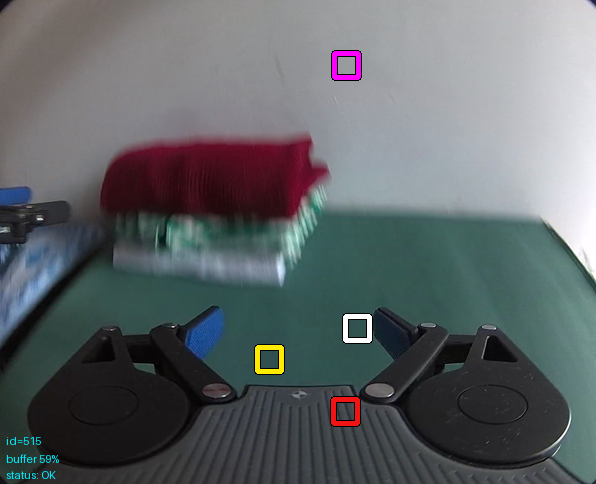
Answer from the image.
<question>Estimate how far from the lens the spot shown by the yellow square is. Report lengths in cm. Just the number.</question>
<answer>24.6</answer>
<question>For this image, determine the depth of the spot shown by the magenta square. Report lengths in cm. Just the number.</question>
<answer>34.9</answer>
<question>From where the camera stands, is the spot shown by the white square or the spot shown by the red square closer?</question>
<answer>spot shown by the red square</answer>
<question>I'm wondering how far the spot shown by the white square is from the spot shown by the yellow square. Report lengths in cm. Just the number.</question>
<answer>9.4</answer>
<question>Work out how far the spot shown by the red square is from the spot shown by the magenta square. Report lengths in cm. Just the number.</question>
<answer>43.2</answer>
